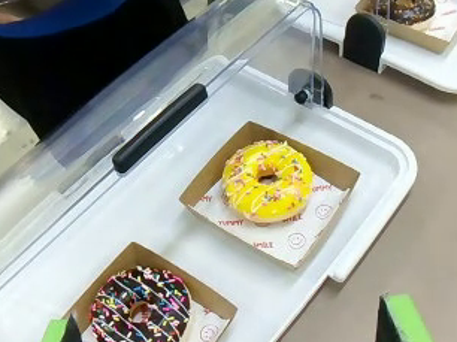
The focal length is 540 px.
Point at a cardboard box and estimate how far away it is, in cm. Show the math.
Pixel: (338, 175)
Edge pixels: (213, 157), (331, 224)
Apparent size = √((331 - 213)² + (224 - 157)²) = 136 px
Actual size ≈ 14.2 cm
Depth = focal length × actual size / apparent size = 540 × 14.2 / 136 = 56.4 cm
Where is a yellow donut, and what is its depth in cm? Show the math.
Pixel: (268, 176)
Edge pixels: (223, 182), (311, 182)
Apparent size = 311 - 223 = 88 px
Actual size ≈ 8.9 cm
Depth = focal length × actual size / apparent size = 540 × 8.9 / 88 = 54.6 cm
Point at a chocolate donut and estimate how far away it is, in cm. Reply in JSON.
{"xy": [405, 3], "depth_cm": 71.8}
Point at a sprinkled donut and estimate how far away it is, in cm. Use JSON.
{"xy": [142, 306], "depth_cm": 46.4}
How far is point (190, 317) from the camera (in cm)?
46.6
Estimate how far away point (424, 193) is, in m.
0.56
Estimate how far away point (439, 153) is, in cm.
58.4
